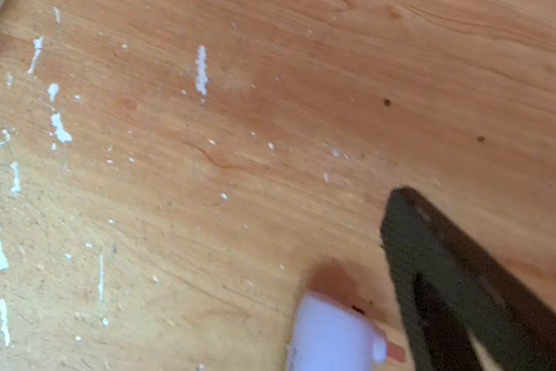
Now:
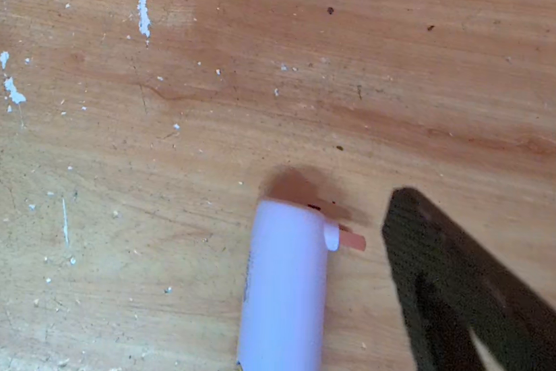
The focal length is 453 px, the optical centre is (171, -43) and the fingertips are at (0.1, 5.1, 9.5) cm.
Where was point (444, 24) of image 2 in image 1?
[494, 138]
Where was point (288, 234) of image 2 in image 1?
[336, 339]
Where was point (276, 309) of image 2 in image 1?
out of view
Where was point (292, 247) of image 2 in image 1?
[339, 354]
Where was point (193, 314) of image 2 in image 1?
out of view
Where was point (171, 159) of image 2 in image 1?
[215, 230]
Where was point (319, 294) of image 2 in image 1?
out of view
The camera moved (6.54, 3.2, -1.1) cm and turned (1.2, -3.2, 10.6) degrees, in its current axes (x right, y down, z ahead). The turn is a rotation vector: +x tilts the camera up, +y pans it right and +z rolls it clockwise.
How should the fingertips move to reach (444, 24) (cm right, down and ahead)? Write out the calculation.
In image 1: (494, 138)
Lens distortion: small
Without the rotation = (494, 138) rotated by (-1.2, 3.2, -10.6) degrees = (567, 89)
Disparity in x = 567 − 444 = 123 px
Pixels from centre = 567 − 171 = 396 px
Depth = (focal length × move right − pixels from centre × move ahead) ÷ disparity = (453 × 6.54 − 396 × (-1.1)) ÷ 123 = (2962.62 − (-435.6)) ÷ 123 = 3398.22 ÷ 123 = 27.6 cm
Right of the camera ≈ 16.7 cm
Down from the camera ≈ 3.8 cm
From the fingertips = (right, down, depth) − fingertips = (16.7, 3.8, 27.6) − (0.1, 5.1, 9.5) = (16.6, -1.3, 18.1) cm
Is that point where the fingertips would close? no
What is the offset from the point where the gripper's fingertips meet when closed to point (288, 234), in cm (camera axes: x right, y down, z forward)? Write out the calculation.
In image 1: (336, 339)
Lens distortion: small
Without the rotation = (336, 339) rotated by (-1.2, 3.2, -10.6) degrees = (441, 325)
Disparity in x = 441 − 288 = 153 px
Pixels from centre = 441 − 171 = 270 px
Depth = (focal length × move right − pixels from centre × move ahead) ÷ disparity = (453 × 6.54 − 270 × (-1.1)) ÷ 153 = (2962.62 − (-297)) ÷ 153 = 3259.62 ÷ 153 = 21.3 cm
Right of the camera ≈ 5.5 cm
Down from the camera ≈ 12.1 cm
From the fingertips = (right, down, depth) − fingertips = (5.5, 12.1, 21.3) − (0.1, 5.1, 9.5) = (5.4, 7.0, 11.8) cm
Is that point where the fingertips would close? no
